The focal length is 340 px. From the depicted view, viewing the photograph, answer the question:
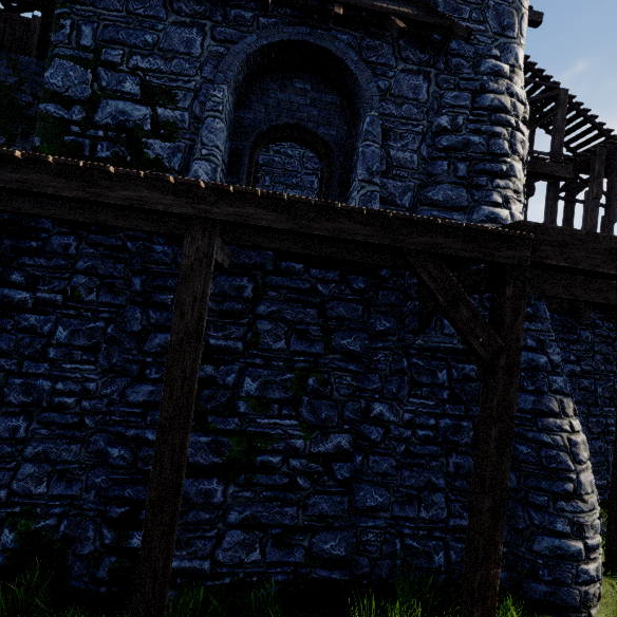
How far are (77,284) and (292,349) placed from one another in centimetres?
391

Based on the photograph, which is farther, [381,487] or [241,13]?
[241,13]

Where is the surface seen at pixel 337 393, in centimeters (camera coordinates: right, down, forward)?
(54, 156, 624)

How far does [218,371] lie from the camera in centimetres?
597

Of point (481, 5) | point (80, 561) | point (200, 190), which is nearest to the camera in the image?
point (200, 190)

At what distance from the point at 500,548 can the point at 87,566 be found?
19.4 feet

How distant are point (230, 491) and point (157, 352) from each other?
8.58 feet

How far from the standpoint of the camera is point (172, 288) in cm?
606

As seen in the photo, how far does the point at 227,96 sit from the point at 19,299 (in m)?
5.29

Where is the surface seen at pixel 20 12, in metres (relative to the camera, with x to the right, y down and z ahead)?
(-9.27, -9.55, 10.80)

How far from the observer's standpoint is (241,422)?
5905mm

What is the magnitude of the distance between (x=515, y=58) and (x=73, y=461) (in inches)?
458

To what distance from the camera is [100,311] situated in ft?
19.5

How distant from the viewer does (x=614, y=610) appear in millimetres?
5919

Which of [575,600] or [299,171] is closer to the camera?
[575,600]

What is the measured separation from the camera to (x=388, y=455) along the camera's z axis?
6.07 metres

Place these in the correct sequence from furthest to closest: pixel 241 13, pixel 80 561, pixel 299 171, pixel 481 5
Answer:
pixel 299 171 → pixel 481 5 → pixel 241 13 → pixel 80 561

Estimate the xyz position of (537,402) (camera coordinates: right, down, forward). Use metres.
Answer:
(4.17, 1.70, 6.15)

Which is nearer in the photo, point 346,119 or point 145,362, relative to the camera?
point 145,362

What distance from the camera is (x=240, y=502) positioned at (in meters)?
5.61

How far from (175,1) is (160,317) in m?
6.29

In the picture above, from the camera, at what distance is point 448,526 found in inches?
232

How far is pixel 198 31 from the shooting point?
6.67 metres
